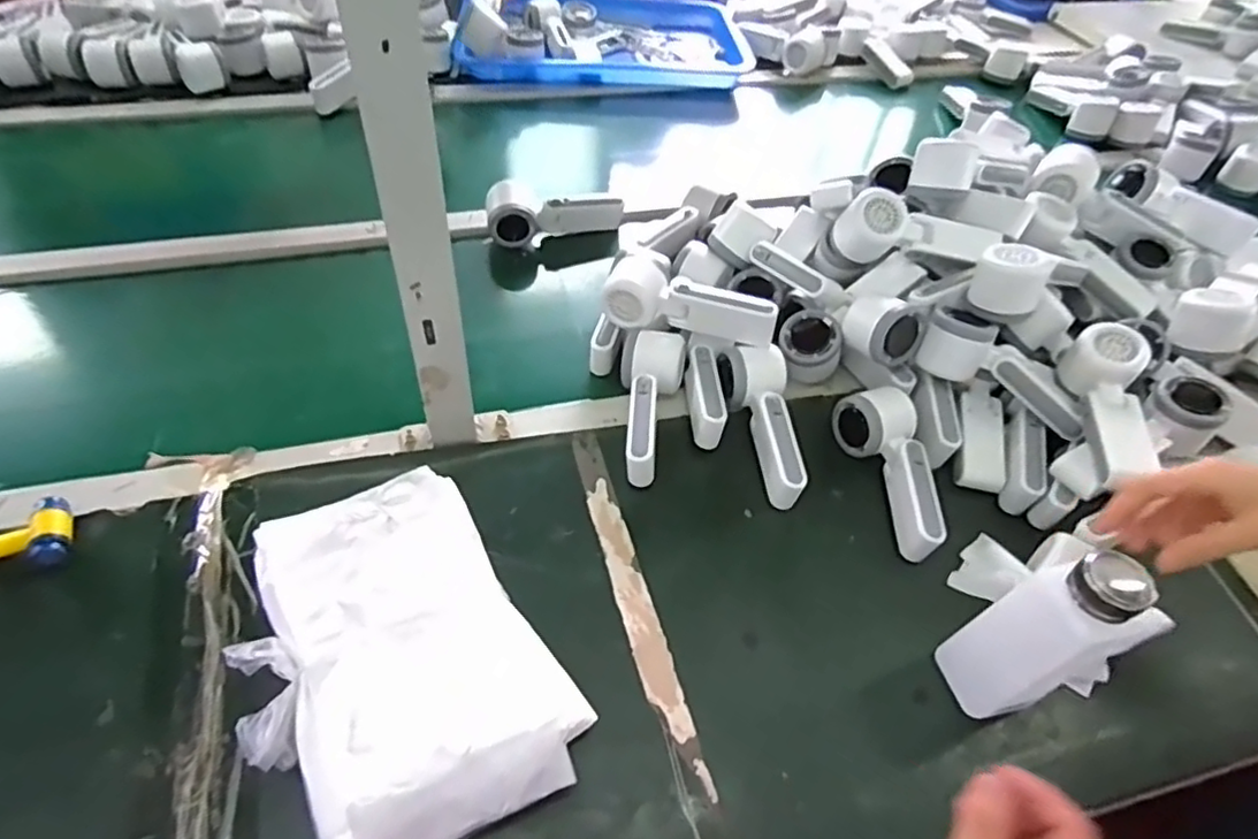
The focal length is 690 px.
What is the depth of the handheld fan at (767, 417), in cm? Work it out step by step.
Endpoints: (749, 345), (782, 511)
Physical size ≈ 15.8 cm
Apparent size = sqrt((782 - 749)^2 + (511 - 345)^2) = 169 px
Depth = focal length * physical size / apparent size = 690 * 15.8 / 169 = 64.5 cm
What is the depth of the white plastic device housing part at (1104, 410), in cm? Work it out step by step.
Endpoints: (1097, 322), (1110, 489)
Physical size ≈ 14.4 cm
Apparent size = sqrt((1110 - 1097)^2 + (489 - 322)^2) = 168 px
Depth = focal length * physical size / apparent size = 690 * 14.4 / 168 = 59.1 cm
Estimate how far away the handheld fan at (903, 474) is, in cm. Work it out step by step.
Endpoints: (866, 389), (913, 563)
Physical size ≈ 16.2 cm
Apparent size = sqrt((913 - 866)^2 + (563 - 389)^2) = 180 px
Depth = focal length * physical size / apparent size = 690 * 16.2 / 180 = 62.1 cm
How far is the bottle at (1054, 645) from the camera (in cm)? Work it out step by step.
Endpoints: (948, 687), (1151, 576)
Physical size ≈ 15.8 cm
Apparent size = sqrt((1151 - 948)^2 + (687 - 576)^2) = 231 px
Depth = focal length * physical size / apparent size = 690 * 15.8 / 231 = 47.2 cm
